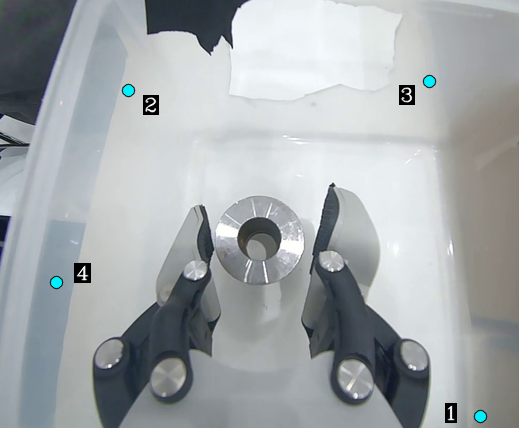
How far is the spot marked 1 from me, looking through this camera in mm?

roughly 118 millimetres

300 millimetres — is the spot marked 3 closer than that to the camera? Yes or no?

yes

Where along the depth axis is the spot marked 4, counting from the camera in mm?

roughly 69 millimetres

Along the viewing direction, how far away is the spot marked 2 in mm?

roughly 101 millimetres

